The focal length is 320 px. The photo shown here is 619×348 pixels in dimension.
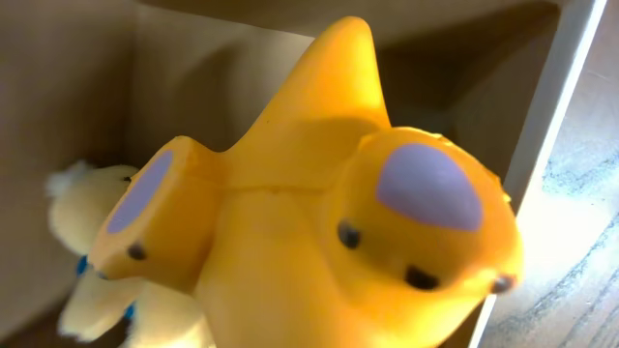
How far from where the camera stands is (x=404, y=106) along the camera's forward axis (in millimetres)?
161

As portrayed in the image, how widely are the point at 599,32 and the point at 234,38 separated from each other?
0.180 m

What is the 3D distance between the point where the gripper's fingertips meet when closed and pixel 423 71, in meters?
0.120

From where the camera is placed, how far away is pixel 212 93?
0.181m

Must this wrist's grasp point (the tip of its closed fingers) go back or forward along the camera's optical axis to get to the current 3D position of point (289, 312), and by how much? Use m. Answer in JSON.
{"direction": "back", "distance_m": 0.042}

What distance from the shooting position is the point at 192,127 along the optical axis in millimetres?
185

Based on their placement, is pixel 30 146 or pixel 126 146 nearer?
pixel 30 146

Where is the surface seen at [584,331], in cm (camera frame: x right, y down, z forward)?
(14.6, 8.4, 16.7)

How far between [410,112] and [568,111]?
3.00 inches

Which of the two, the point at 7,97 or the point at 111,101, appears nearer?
the point at 7,97

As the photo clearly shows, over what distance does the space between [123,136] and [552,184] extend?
24.4 cm

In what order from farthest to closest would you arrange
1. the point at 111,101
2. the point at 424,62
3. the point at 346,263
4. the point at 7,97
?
1. the point at 111,101
2. the point at 424,62
3. the point at 7,97
4. the point at 346,263

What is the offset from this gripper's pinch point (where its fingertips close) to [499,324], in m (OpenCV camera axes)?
(0.106, 0.050, 0.079)

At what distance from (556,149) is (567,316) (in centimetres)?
9.1

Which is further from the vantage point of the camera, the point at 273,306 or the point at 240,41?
the point at 240,41

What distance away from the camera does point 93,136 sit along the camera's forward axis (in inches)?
6.70

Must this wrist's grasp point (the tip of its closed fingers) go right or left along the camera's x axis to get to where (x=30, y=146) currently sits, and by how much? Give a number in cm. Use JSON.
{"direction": "left", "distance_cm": 12.3}

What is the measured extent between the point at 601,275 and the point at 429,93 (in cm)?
13.0

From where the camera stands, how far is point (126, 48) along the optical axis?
0.178 meters

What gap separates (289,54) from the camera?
16.9 centimetres

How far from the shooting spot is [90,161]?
17.3 centimetres

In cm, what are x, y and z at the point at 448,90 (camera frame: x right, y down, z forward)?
(6.9, -4.3, 15.7)

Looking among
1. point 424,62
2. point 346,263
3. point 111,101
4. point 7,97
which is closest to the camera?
point 346,263

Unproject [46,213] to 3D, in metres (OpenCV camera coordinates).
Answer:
(-0.134, 0.019, 0.157)

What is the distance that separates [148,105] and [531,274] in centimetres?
23.7

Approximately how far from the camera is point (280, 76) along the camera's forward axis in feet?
0.562

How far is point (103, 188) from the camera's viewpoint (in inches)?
6.32
